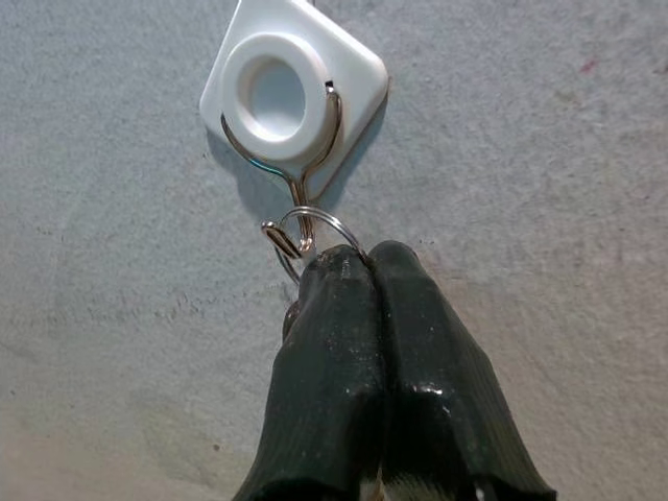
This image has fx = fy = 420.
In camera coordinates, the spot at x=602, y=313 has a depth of 9.8 cm.
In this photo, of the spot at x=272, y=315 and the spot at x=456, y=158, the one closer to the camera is the spot at x=456, y=158.
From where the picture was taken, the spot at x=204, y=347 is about 15.9 cm away.
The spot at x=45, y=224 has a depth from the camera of 16.8 cm.
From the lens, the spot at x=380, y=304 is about 8.9 cm away.
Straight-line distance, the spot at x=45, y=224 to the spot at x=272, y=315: 10.5 cm.
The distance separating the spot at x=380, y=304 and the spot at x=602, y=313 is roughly 5.4 cm.
